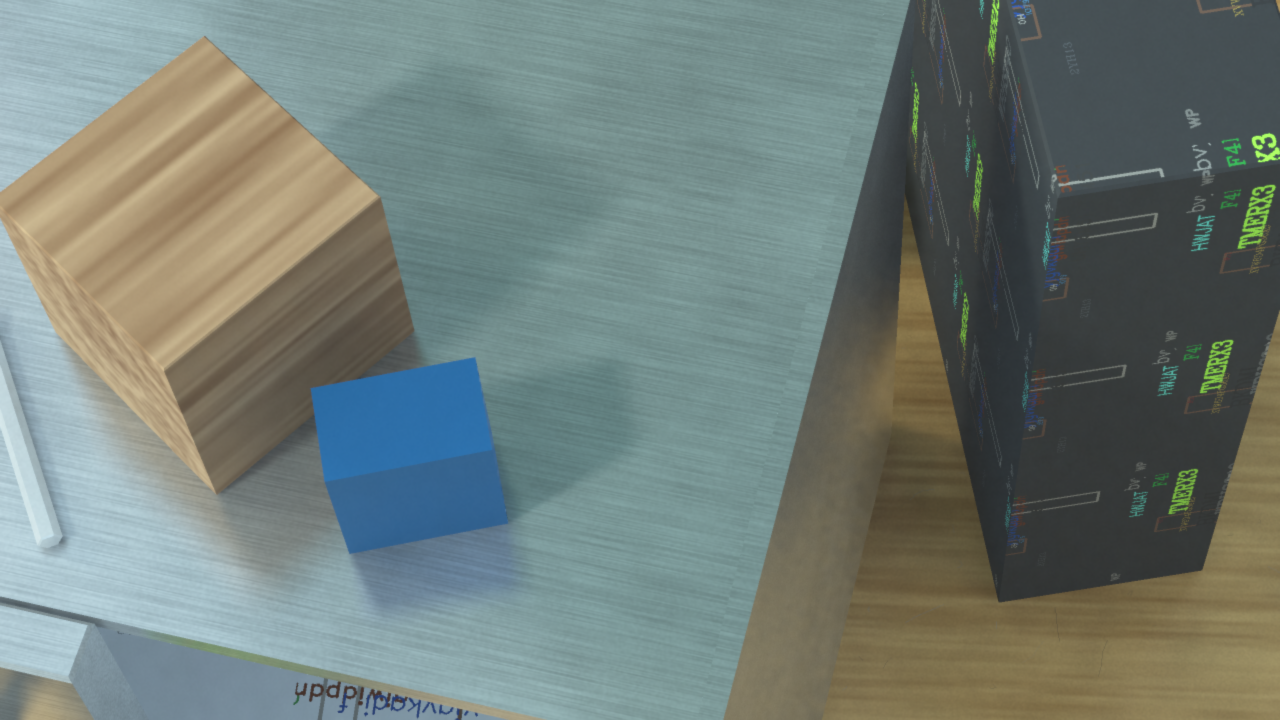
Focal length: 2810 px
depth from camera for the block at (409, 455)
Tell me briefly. 572 millimeters from the camera.
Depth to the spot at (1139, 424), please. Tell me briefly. Roughly 752 millimeters from the viewpoint.
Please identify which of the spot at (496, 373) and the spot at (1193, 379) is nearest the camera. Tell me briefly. The spot at (496, 373), I think.
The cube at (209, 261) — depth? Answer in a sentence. That's 570 millimeters.
